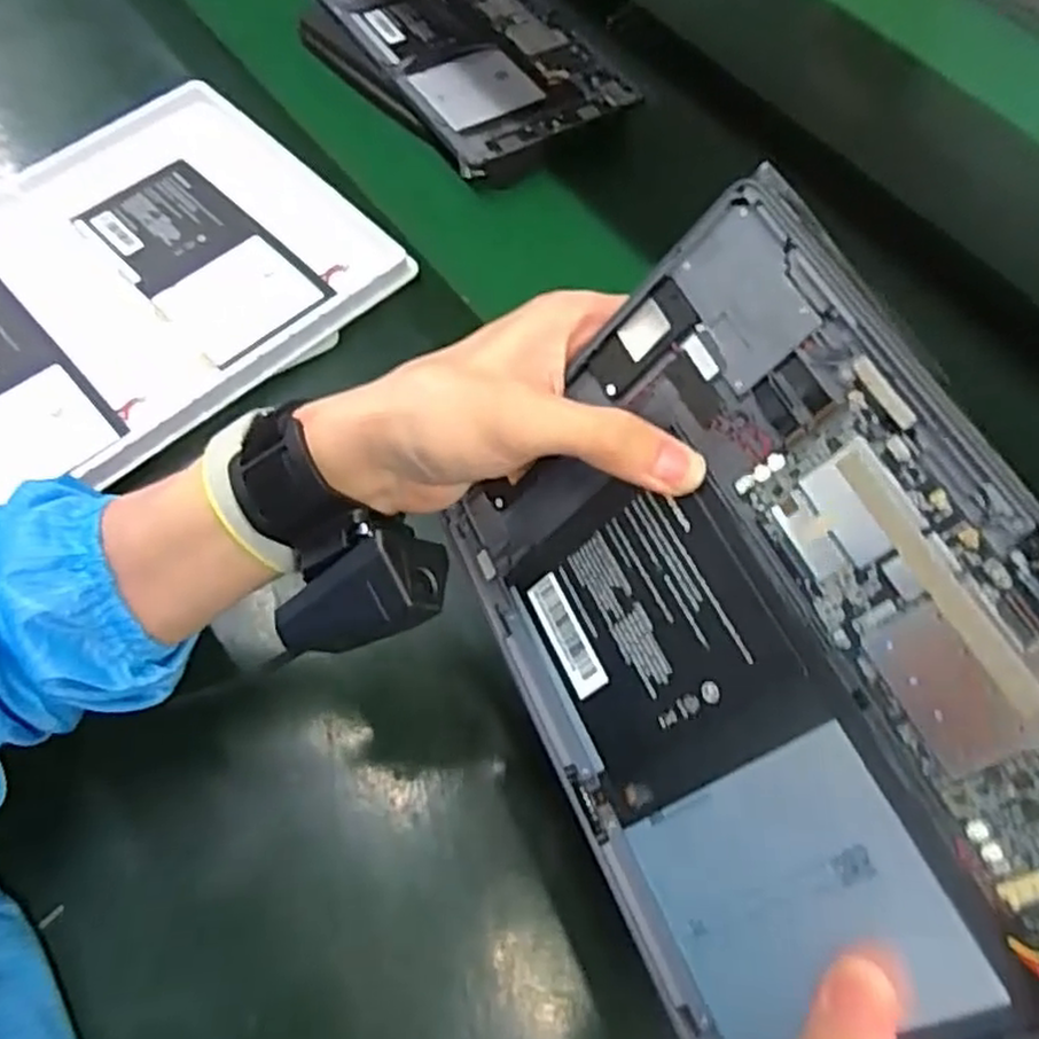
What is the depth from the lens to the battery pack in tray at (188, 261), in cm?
54.0
